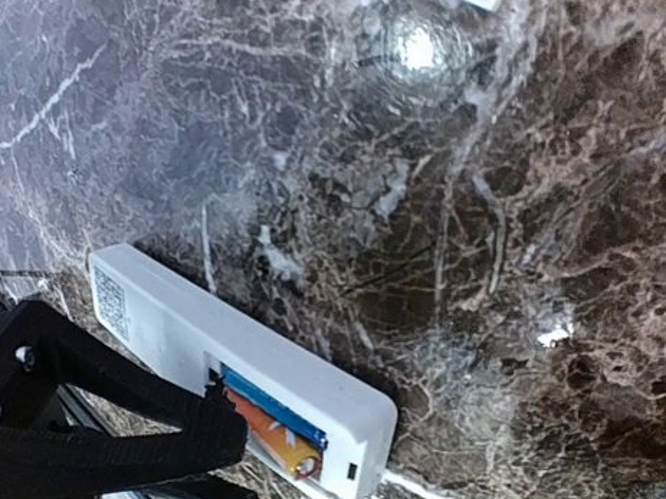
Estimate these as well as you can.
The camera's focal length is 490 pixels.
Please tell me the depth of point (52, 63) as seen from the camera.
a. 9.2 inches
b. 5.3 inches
a
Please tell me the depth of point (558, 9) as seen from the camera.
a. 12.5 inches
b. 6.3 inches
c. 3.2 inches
c
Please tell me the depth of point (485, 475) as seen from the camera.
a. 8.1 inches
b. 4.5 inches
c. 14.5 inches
b
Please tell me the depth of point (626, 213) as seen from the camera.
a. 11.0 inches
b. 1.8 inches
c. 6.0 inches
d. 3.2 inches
d
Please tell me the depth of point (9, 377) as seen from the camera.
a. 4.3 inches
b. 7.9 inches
a
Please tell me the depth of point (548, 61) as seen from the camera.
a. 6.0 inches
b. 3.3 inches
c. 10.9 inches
b
